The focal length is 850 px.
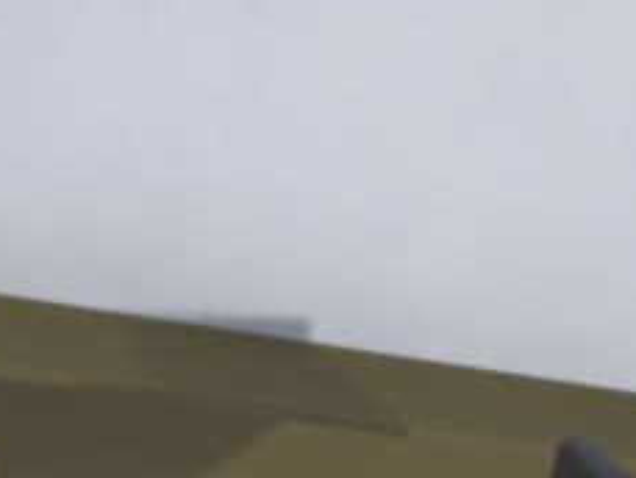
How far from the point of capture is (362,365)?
152 mm

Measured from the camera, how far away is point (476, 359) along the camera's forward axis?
16.1 cm

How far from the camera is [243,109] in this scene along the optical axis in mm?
131

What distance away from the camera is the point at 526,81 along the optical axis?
0.14 m
